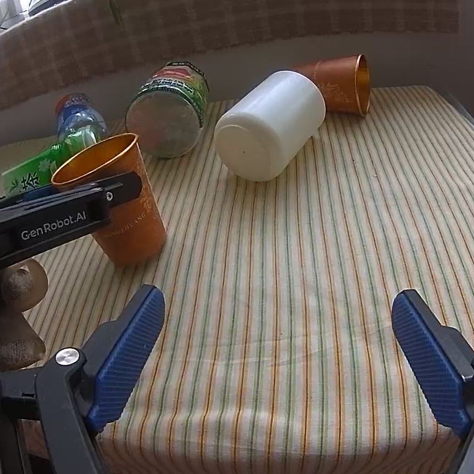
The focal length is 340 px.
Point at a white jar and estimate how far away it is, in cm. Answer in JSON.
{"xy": [258, 135], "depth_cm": 27.4}
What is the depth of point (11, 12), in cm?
52.7
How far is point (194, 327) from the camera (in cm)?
21.0
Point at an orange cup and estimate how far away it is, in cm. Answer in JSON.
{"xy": [341, 78], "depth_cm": 34.6}
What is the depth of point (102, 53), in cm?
43.8
